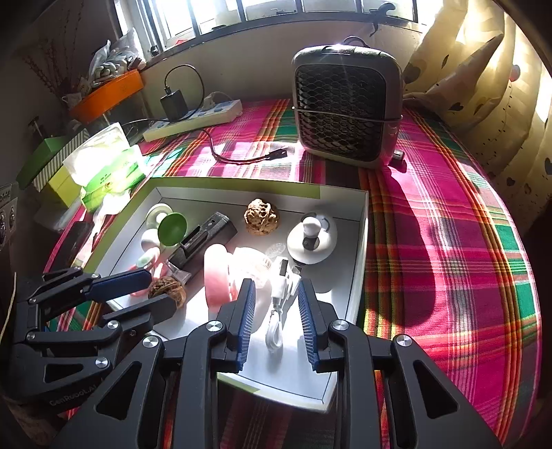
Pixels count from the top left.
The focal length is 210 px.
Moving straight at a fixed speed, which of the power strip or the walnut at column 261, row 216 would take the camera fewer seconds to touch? The walnut.
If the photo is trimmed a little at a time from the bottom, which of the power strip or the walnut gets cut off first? The walnut.
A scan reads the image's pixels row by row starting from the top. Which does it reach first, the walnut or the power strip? The power strip.
